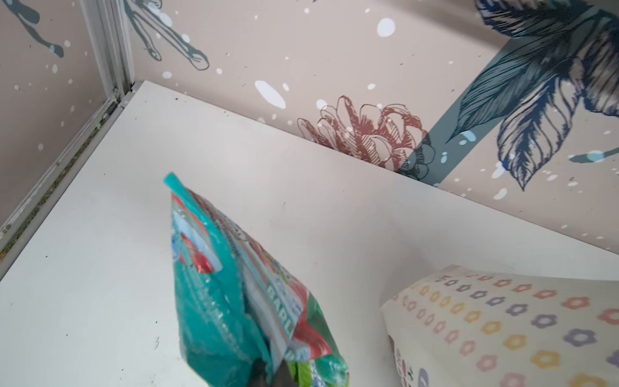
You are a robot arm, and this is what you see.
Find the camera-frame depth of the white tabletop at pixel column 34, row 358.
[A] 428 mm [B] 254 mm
B

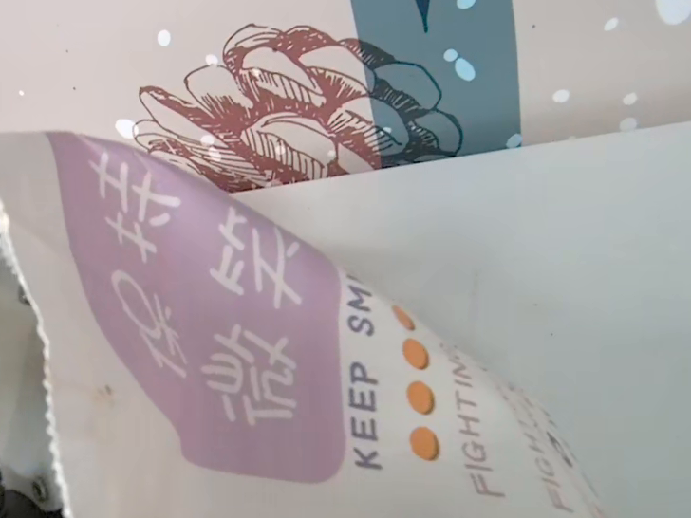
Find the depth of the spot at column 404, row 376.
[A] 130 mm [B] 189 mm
B

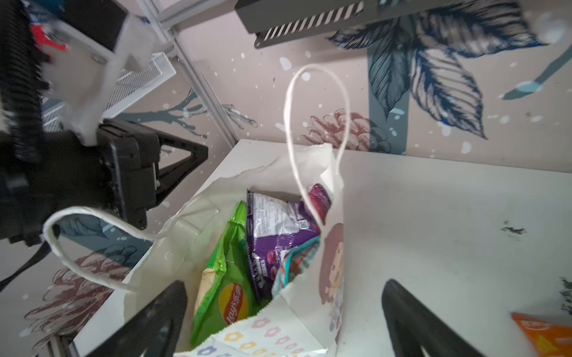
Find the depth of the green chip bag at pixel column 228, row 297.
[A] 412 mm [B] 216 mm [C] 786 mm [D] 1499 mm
B

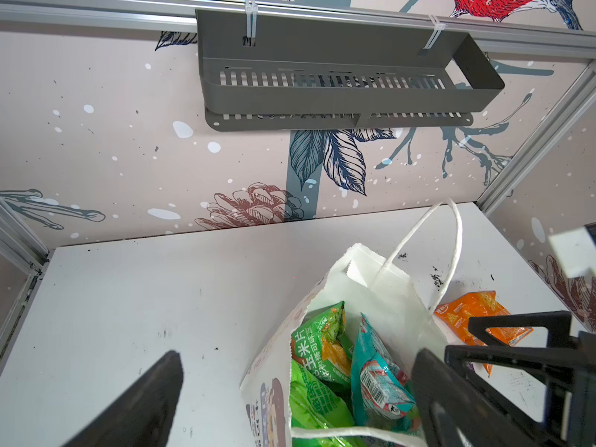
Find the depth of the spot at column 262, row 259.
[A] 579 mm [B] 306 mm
A

